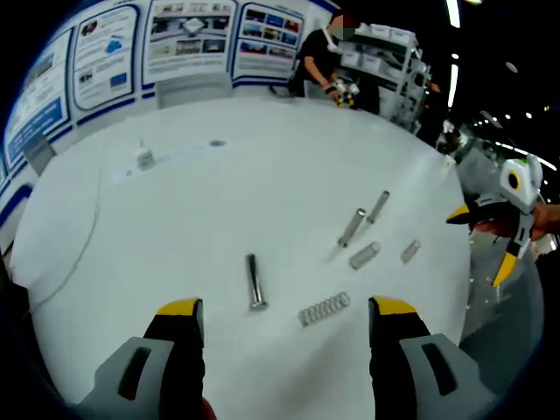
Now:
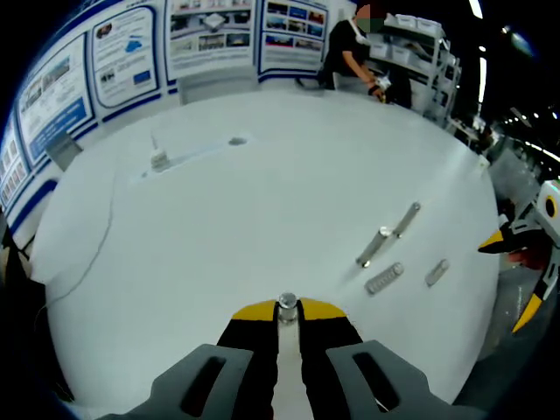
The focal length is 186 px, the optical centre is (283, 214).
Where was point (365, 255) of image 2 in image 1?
[346, 235]
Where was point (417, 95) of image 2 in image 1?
[385, 102]
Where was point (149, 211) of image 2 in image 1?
[137, 206]
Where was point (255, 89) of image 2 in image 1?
[229, 96]
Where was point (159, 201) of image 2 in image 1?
[147, 197]
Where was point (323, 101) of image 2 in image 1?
[294, 108]
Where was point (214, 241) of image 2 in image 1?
[206, 230]
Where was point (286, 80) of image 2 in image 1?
[258, 88]
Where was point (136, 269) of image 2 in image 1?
[127, 262]
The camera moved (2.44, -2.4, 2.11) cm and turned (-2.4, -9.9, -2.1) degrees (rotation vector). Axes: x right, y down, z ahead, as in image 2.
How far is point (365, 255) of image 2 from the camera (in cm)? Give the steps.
Same point in image 1: (346, 235)
Lens distortion: too large to triangulate
Depth ≈ 18.1 cm
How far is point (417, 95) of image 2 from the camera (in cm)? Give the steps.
Same point in image 1: (385, 102)
Lens distortion: too large to triangulate
Depth ≈ 140.0 cm
